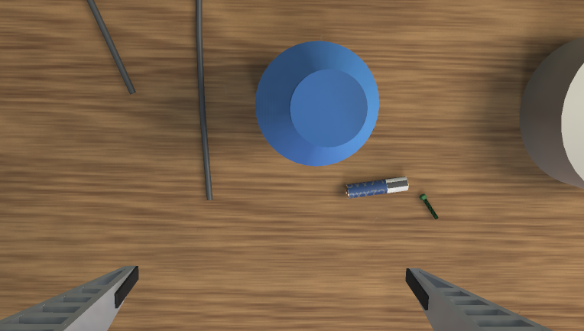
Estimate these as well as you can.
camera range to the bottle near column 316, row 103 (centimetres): 17.1
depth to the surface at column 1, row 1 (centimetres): 29.9
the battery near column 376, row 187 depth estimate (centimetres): 32.1
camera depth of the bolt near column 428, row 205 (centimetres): 33.2
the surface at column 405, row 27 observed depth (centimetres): 31.3
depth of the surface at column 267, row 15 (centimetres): 30.8
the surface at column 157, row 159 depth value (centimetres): 32.2
